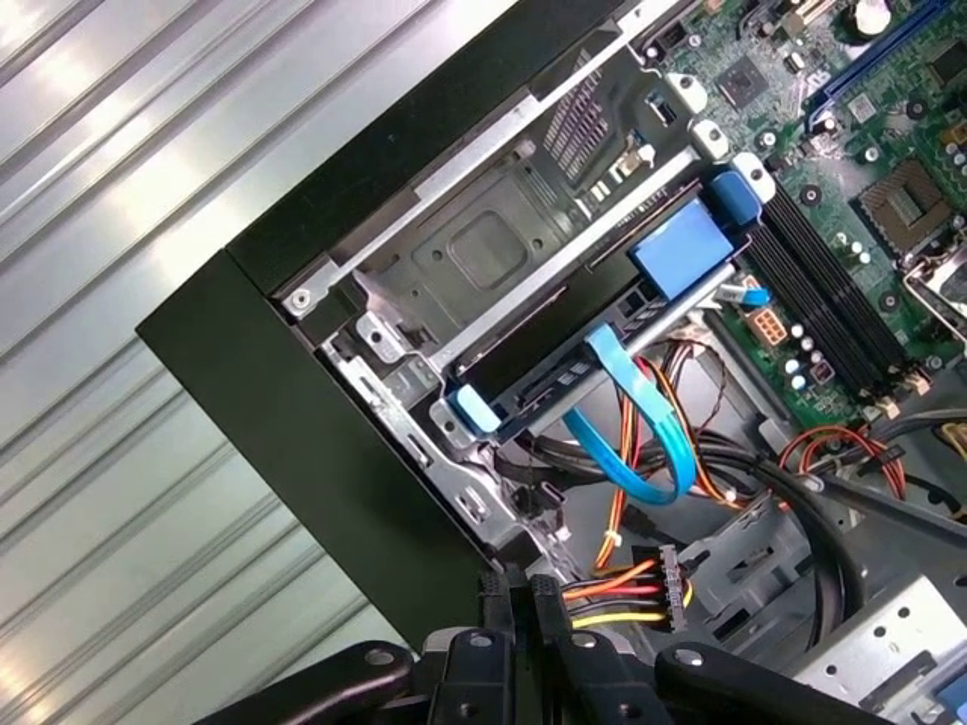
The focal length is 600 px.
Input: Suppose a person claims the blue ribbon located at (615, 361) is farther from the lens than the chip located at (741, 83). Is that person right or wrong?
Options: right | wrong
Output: wrong
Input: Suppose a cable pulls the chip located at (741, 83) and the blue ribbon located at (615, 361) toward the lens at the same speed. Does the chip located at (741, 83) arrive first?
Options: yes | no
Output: no
